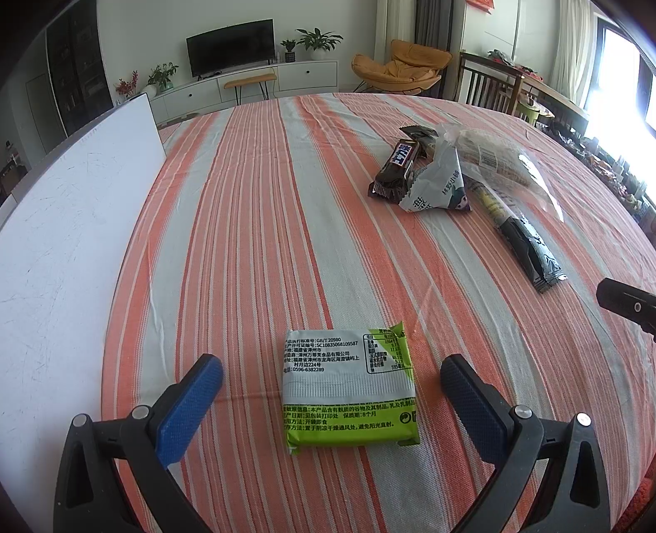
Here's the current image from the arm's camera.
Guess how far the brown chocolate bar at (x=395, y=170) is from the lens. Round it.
0.19 m, roughly.
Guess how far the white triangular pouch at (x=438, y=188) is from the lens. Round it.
0.16 m, roughly.
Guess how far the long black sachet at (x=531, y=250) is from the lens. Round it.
0.14 m, roughly.
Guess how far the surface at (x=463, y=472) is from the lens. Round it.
0.07 m, roughly.
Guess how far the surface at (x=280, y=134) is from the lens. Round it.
0.28 m, roughly.
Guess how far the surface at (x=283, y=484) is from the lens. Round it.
0.08 m, roughly.
